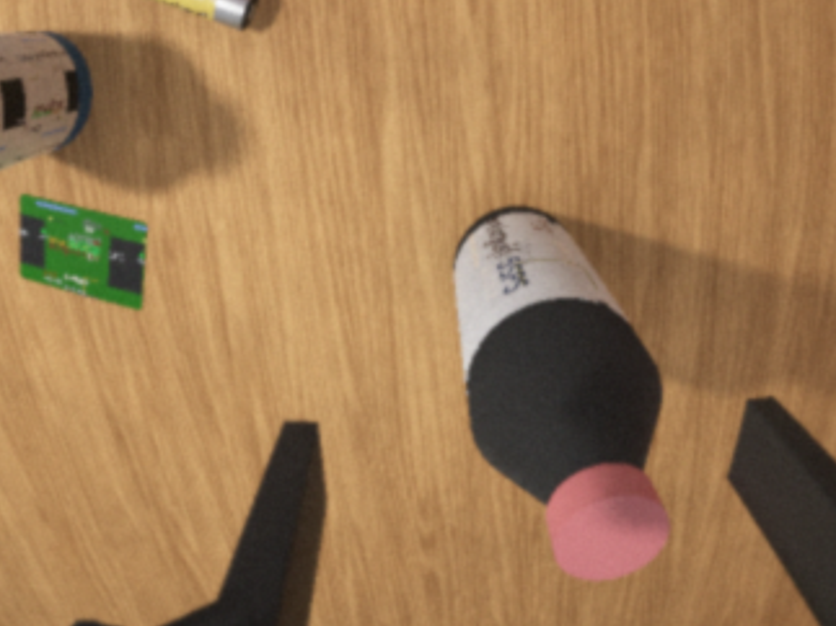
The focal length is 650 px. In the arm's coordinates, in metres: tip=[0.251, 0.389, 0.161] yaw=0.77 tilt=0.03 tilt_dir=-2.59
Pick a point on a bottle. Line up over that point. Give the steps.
Bottle: pixel (560, 389)
Going straight down, the gripper lands at: (467, 180)
Error right in the picture ≈ 0.017 m
Error up in the picture ≈ -0.024 m
Picture right, in the arm's axes = (cos(yaw), sin(yaw)) = (cos(0.77), sin(0.77)) = (0.718, 0.696)
Picture up, in the arm's axes = (-sin(yaw), cos(yaw)) = (-0.696, 0.718)
Move = error right × picture right + error up × picture up = 0.017 × (0.718, 0.696) + (-0.024) × (-0.696, 0.718) = (0.029, -0.005) m
Goal = tip + move = (0.251, 0.389) + (0.029, -0.005) = (0.280, 0.384) m
Distance to move = √(0.029² + (-0.005)²) = 0.029 m
Lined up to begin with (within 0.02 m)? 0.029 ≥ 0.02, so no
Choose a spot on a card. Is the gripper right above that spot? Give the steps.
Card: pixel (81, 252)
Going straight down, the gripper lands at: (467, 180)
Error right in the picture ≈ -0.218 m
Error up in the picture ≈ -0.037 m
Picture right, in the arm's axes = (cos(yaw), sin(yaw)) = (cos(0.77), sin(0.77)) = (0.718, 0.696)
Picture up, in the arm's axes = (-sin(yaw), cos(yaw)) = (-0.696, 0.718)
Move = error right × picture right + error up × picture up = -0.218 × (0.718, 0.696) + (-0.037) × (-0.696, 0.718) = (-0.131, -0.178) m
Goal = tip + move = (0.251, 0.389) + (-0.131, -0.178) = (0.120, 0.211) m
Distance to move = √((-0.131)² + (-0.178)²) = 0.221 m
Lined up (within 0.02 m)? 0.221 ≥ 0.02, so no
